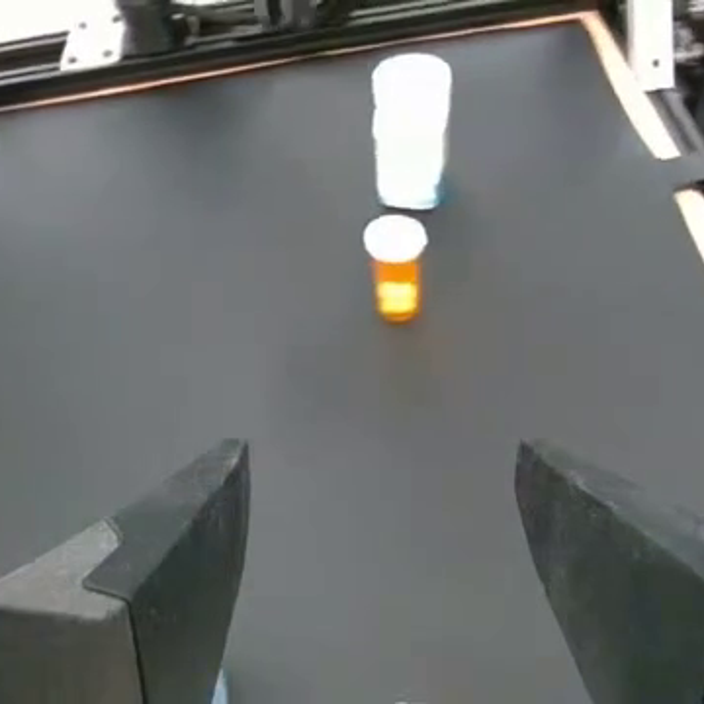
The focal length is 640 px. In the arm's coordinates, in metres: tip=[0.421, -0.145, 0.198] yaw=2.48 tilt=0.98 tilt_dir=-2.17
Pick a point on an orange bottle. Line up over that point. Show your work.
Orange bottle: pixel (397, 264)
Where the gripper would land: (392, 676)
Offset right in the image ≈ 0.015 m
Offset up in the image ≈ 0.180 m
Image right, in the arm's axes = (cos(yaw), sin(yaw)) = (cos(2.48), sin(2.48)) = (-0.789, 0.614)
Image up, in the arm's axes = (-sin(yaw), cos(yaw)) = (-0.614, -0.789)
Move = offset right × image right + offset up × image up = 0.015 × (-0.789, 0.614) + 0.180 × (-0.614, -0.789) = (-0.122, -0.133) m
Target = tip + move = (0.421, -0.145) + (-0.122, -0.133) = (0.299, -0.278) m
Length of the move = √((-0.122)² + (-0.133)²) = 0.180 m
Lined up before the move (within 0.02 m)? 0.180 ≥ 0.02, so no
